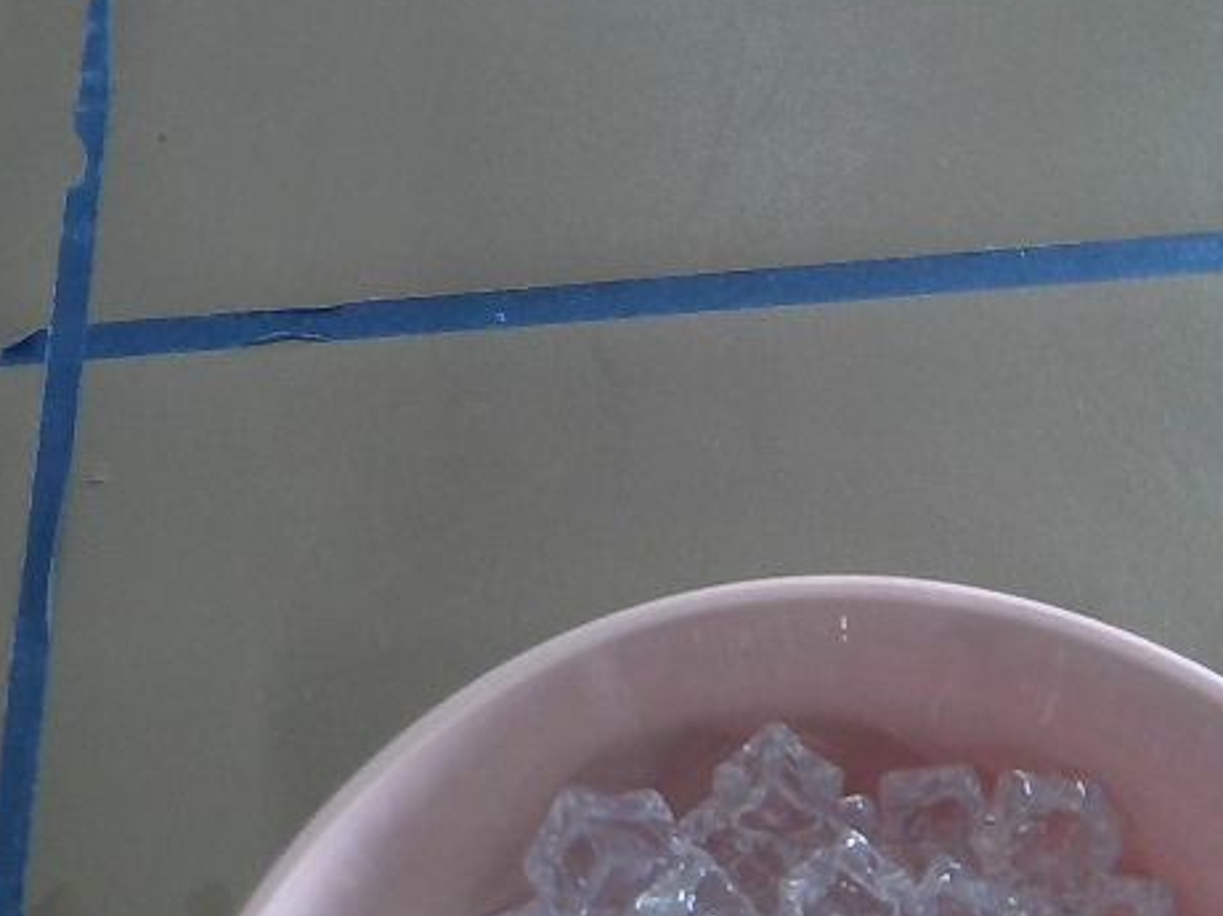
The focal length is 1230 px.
What's the ice at (x=927, y=803)'s width?

1.8 cm

depth from camera for the ice at (x=927, y=803)

22.6 cm

